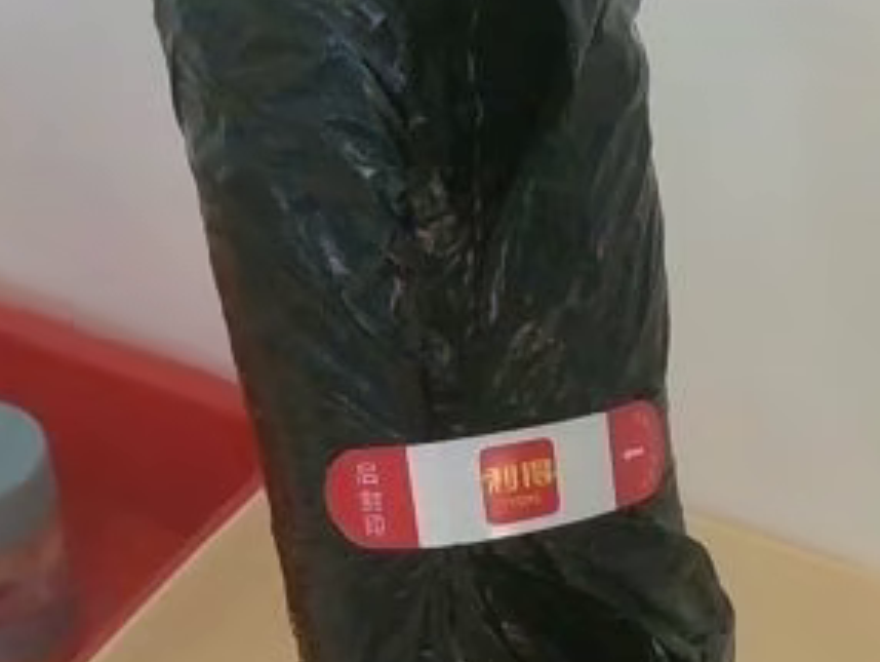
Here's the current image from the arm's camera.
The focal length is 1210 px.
1. Depth to the red-and-white label at column 478, row 488, please.
roughly 112 mm
2. Give me the longest visible dimension of the red-and-white label at column 478, row 488.
roughly 33 mm
